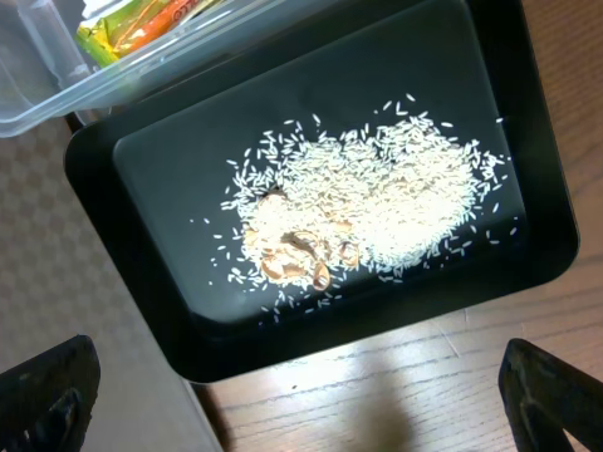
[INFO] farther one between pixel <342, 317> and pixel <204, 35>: pixel <342, 317>
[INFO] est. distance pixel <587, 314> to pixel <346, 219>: 7.3in
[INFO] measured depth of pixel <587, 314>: 11.4in
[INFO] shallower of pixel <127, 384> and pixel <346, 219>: pixel <346, 219>
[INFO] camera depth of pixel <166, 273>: 11.8in
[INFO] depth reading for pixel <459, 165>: 10.3in
